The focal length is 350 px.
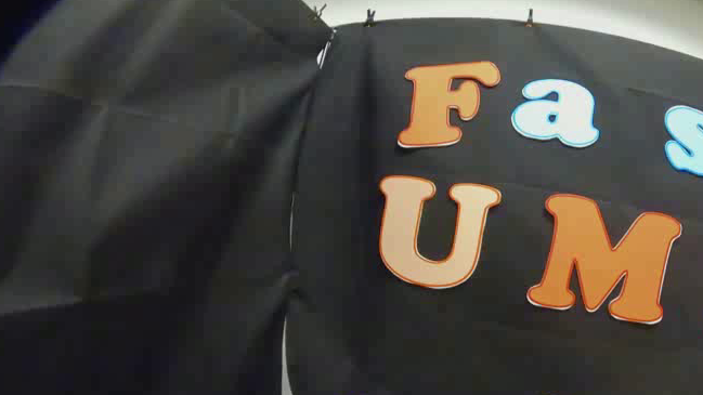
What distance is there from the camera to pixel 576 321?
63.0 cm

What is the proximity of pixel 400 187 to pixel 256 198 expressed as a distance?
395 mm

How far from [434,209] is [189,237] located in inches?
24.15

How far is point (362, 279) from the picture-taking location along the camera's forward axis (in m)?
0.958

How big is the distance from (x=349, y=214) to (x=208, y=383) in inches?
25.89

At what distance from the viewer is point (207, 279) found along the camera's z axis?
30.98 inches

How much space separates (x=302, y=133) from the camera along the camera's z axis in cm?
108.9

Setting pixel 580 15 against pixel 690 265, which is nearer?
pixel 690 265

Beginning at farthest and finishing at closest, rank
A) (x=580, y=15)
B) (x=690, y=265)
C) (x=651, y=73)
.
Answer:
(x=580, y=15), (x=651, y=73), (x=690, y=265)

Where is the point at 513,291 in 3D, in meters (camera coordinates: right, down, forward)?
(0.381, 0.249, 0.723)

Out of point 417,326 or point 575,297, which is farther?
point 417,326

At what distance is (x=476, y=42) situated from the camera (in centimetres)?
93.6

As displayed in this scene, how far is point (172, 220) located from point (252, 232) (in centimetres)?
25.7

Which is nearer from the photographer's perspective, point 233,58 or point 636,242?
point 636,242

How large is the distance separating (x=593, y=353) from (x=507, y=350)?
0.221 meters

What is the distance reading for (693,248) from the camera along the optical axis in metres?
0.519

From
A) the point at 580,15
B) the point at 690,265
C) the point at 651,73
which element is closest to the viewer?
the point at 690,265

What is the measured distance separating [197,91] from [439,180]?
67.5 centimetres

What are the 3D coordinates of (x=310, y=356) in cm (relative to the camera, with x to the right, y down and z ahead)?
(-15.2, 53.0, 95.0)

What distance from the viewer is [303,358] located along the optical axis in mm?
953

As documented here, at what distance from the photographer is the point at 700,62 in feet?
1.936

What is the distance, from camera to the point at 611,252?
0.624 meters

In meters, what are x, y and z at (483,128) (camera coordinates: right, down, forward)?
(0.333, -0.220, 0.856)
